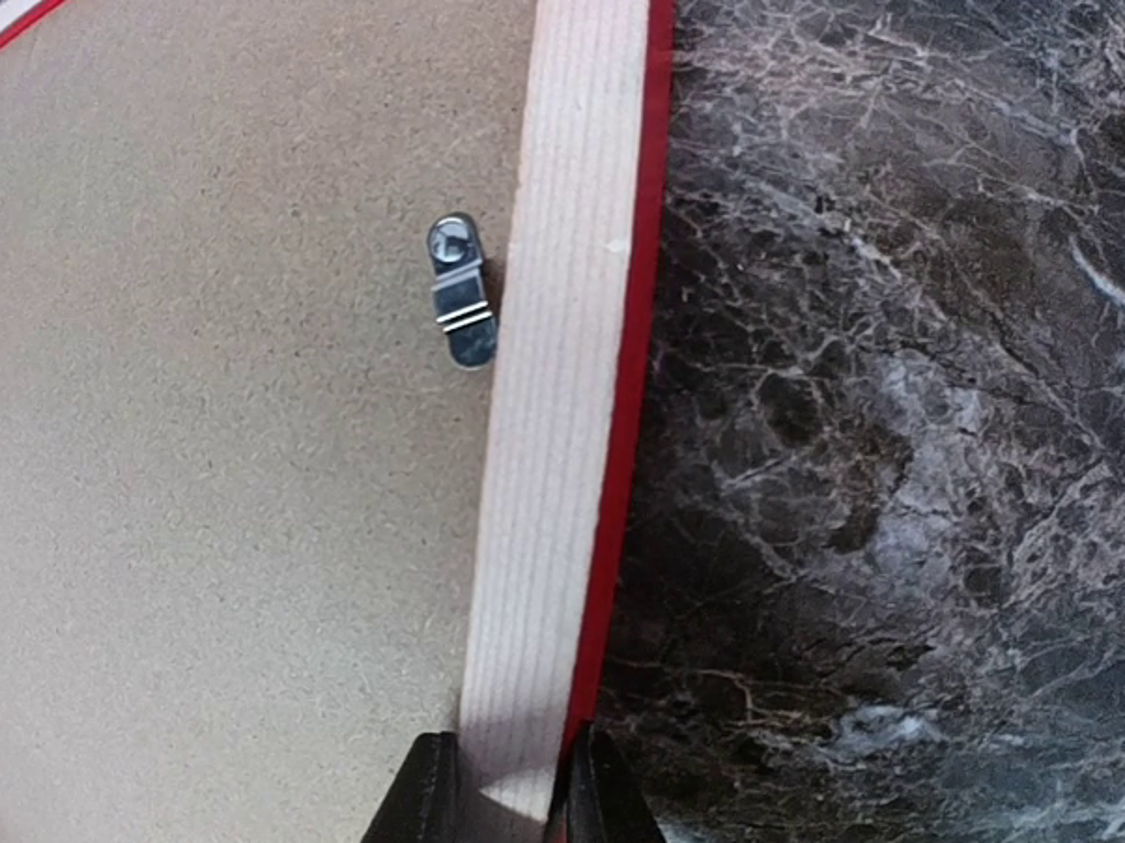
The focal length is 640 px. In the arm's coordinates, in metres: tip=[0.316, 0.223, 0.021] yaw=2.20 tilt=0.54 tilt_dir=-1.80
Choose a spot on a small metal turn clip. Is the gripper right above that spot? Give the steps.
Small metal turn clip: at (466, 320)
Going straight down, the gripper lands at: (512, 759)
Error right in the image ≈ -0.006 m
Error up in the image ≈ 0.069 m
Image right, in the arm's axes = (cos(yaw), sin(yaw)) = (cos(2.20), sin(2.20)) = (-0.589, 0.808)
Image up, in the arm's axes = (-sin(yaw), cos(yaw)) = (-0.808, -0.589)
Move = error right * image right + error up * image up = -0.006 * (-0.589, 0.808) + 0.069 * (-0.808, -0.589) = (-0.052, -0.045) m
Goal = tip + move = (0.316, 0.223) + (-0.052, -0.045) = (0.264, 0.178) m
Distance to move = sqrt((-0.052)^2 + (-0.045)^2) = 0.069 m
Lined up (within 0.02 m)? 0.069 >= 0.02, so no
